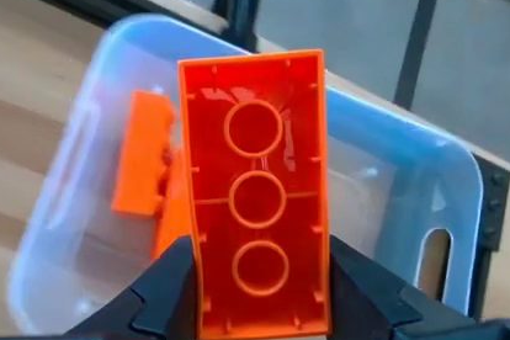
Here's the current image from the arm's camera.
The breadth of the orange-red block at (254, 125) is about 3.0 centimetres.
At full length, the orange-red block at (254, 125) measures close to 6.5 centimetres.
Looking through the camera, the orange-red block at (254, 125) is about 9.1 centimetres away.
